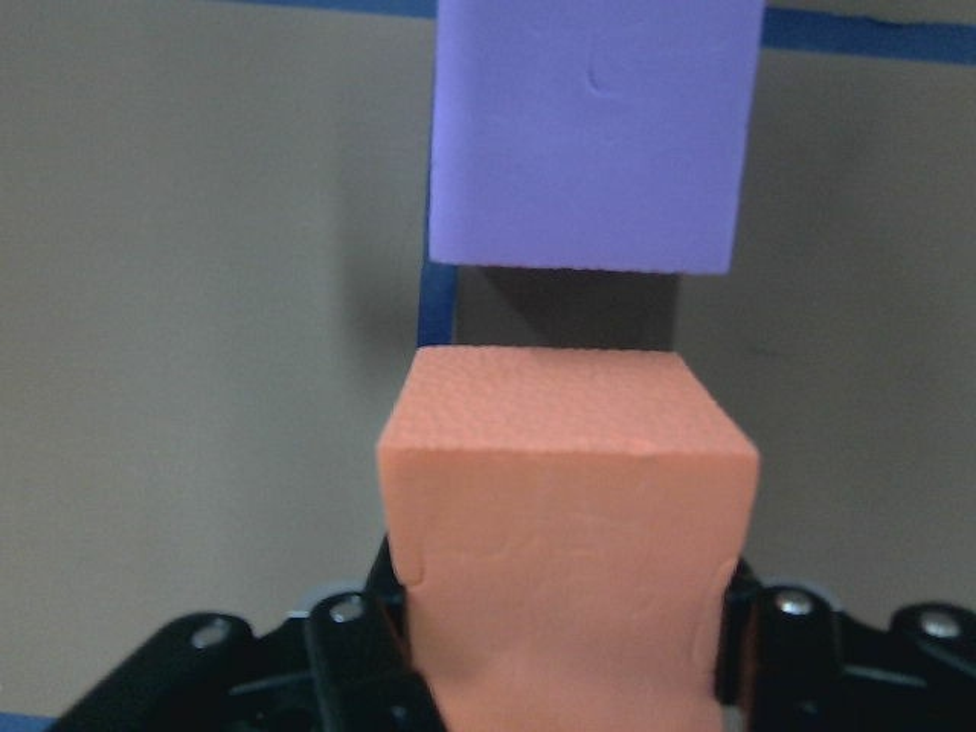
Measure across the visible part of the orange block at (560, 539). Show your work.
Physical size ≈ 5.4 cm
Edge pixels: (391, 539), (743, 539)
Apparent size = 743 - 391 = 352 px
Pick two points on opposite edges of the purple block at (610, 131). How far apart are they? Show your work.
Physical size ≈ 5.8 cm
Edge pixels: (434, 125), (745, 137)
Apparent size = √((745 - 434)² + (137 - 125)²) = 311 px
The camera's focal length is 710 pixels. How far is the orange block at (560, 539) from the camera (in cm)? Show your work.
Depth = focal length × physical size / apparent size = 710 × 5.4 / 352 = 10.9 cm
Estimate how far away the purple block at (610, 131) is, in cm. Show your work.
Depth = focal length × physical size / apparent size = 710 × 5.8 / 311 = 13.2 cm
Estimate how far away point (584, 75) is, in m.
0.129
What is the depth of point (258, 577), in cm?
22.4
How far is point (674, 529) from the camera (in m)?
0.109
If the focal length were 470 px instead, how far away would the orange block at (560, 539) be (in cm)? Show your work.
Depth = focal length × physical size / apparent size = 470 × 5.4 / 352 = 7.2 cm
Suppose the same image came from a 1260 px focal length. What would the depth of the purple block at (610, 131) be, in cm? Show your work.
Depth = focal length × physical size / apparent size = 1260 × 5.8 / 311 = 23.5 cm
